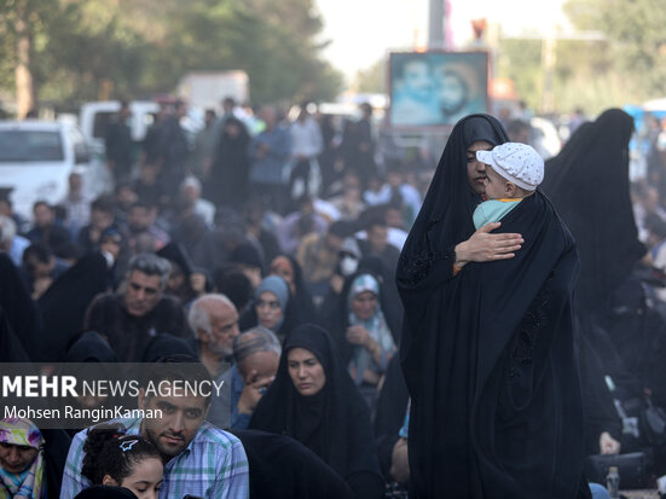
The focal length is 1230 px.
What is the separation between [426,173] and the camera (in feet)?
53.2

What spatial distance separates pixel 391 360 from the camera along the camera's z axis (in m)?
6.80

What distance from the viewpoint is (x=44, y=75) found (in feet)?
101

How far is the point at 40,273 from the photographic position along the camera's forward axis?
8749 millimetres

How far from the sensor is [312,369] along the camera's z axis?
5512 mm

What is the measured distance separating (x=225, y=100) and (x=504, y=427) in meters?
14.3

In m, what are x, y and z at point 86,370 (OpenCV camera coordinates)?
(-1.15, 0.57, 5.79)

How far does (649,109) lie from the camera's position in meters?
24.1

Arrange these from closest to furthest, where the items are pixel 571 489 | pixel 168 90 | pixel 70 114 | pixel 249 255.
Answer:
pixel 571 489 < pixel 249 255 < pixel 70 114 < pixel 168 90

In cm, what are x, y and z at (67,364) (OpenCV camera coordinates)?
(-127, 55, 590)

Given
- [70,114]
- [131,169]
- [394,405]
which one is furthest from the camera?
[70,114]

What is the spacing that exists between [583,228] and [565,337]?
2.34 m

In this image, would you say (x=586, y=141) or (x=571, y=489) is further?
(x=586, y=141)

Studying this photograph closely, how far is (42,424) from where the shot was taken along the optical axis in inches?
200

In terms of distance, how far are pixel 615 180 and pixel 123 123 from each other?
42.6ft

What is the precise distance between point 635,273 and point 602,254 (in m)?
2.05

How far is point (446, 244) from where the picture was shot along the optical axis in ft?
13.5

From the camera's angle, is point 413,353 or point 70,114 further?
point 70,114

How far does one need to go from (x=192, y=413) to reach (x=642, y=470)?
2837 mm

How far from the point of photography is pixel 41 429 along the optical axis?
197 inches

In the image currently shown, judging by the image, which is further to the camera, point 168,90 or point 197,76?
point 168,90

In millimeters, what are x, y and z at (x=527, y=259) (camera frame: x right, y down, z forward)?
(616, 31, 3910)

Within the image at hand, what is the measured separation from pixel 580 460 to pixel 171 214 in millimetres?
10226
